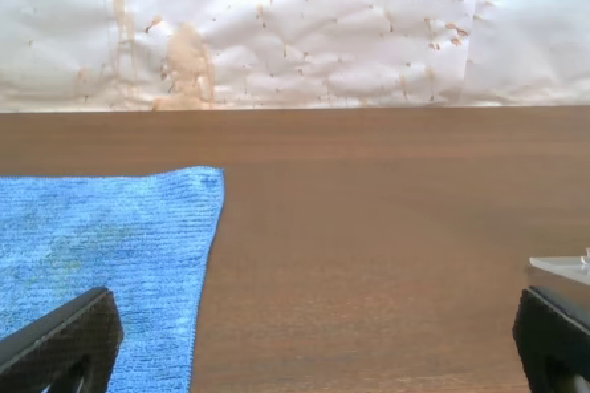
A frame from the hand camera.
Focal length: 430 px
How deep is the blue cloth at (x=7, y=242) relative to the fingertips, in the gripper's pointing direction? around 20.5 cm
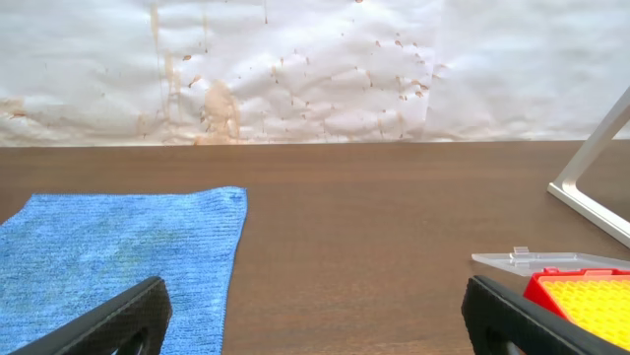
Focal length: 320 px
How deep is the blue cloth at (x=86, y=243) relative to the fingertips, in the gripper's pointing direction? around 20.5 cm
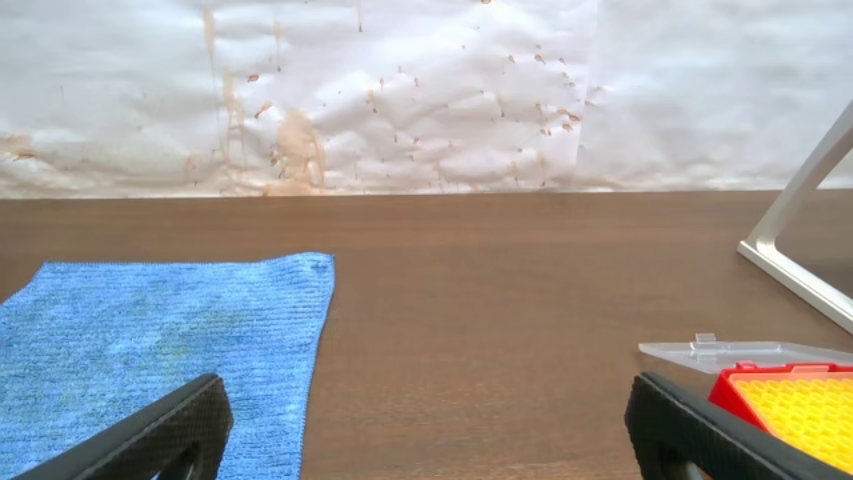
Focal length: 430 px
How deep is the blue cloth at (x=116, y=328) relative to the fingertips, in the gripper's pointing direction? around 20.4 cm
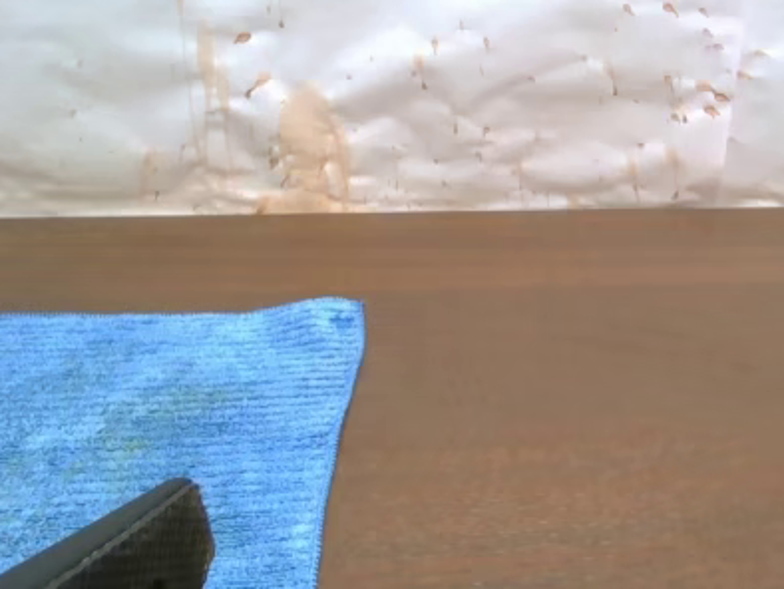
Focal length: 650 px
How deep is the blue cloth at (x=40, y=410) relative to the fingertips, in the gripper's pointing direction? around 20.5 cm
